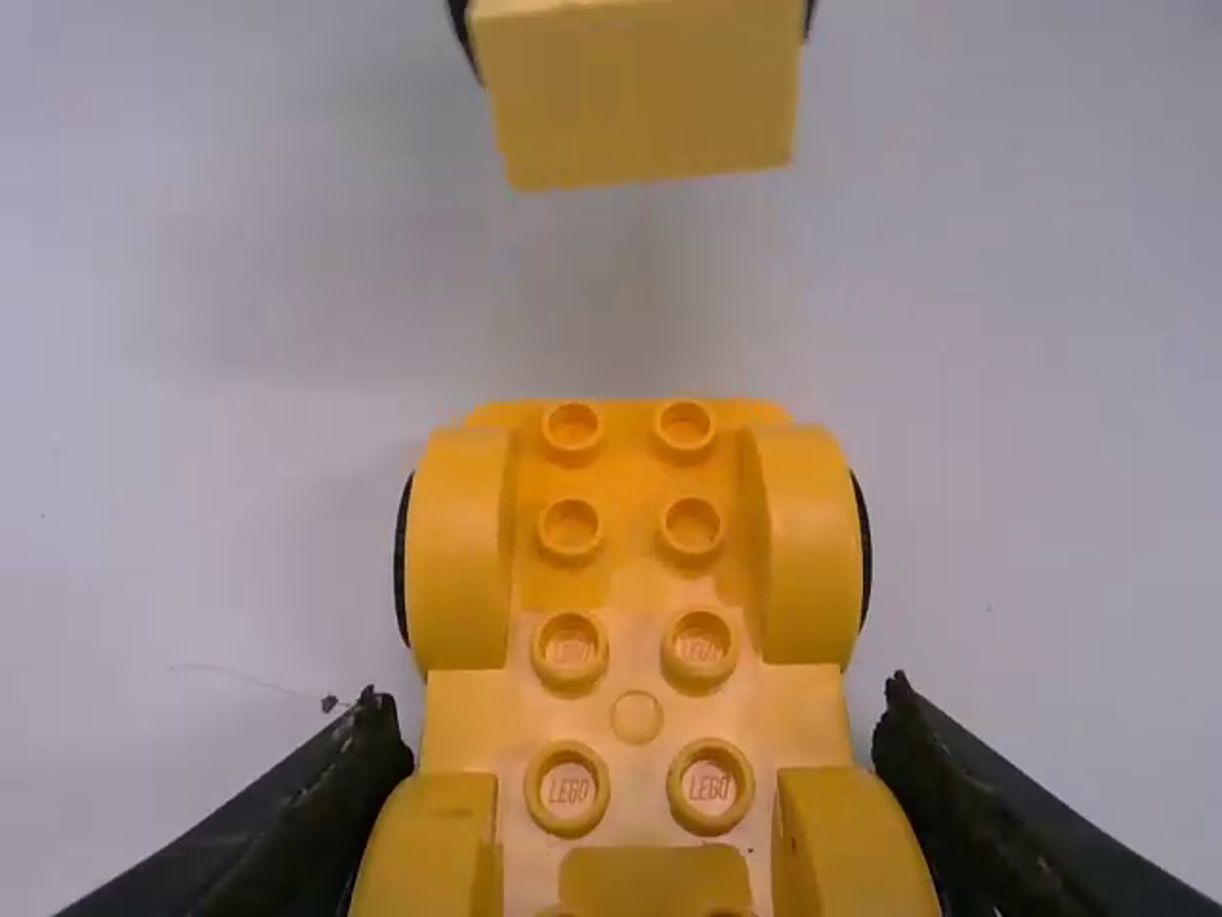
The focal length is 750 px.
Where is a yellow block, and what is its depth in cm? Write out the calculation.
Position in the image: (613, 90)
Endpoints: (489, 94), (795, 94)
Size in the image = 795 - 489 = 306 px
True size ≈ 3.5 cm
Distance = focal length × true size / size in the image = 750 × 3.5 / 306 = 8.6 cm
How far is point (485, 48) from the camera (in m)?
0.080
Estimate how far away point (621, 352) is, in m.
0.146
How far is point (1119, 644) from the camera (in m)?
0.117
